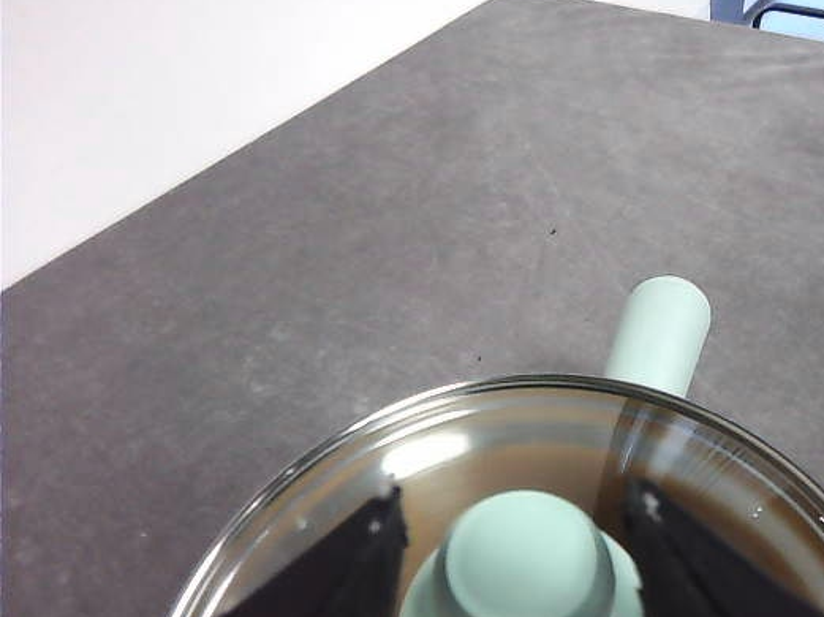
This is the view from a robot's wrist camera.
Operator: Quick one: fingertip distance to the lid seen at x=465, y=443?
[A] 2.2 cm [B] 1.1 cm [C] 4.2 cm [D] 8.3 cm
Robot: D
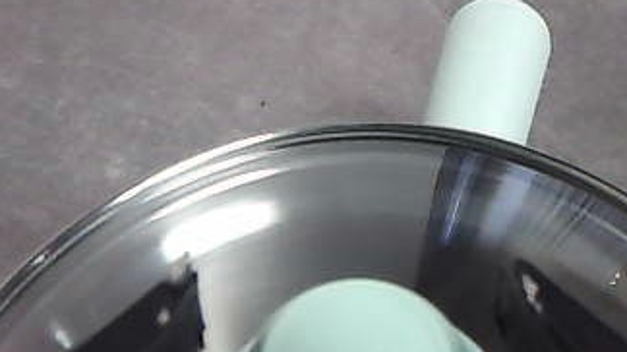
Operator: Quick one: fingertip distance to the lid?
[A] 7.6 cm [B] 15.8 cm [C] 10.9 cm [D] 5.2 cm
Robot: A
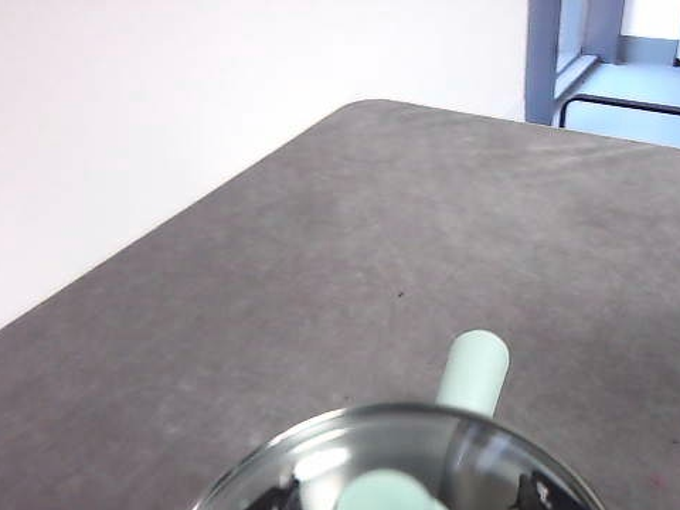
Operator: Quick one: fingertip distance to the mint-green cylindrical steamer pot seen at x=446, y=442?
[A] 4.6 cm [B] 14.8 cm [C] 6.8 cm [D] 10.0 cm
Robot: B
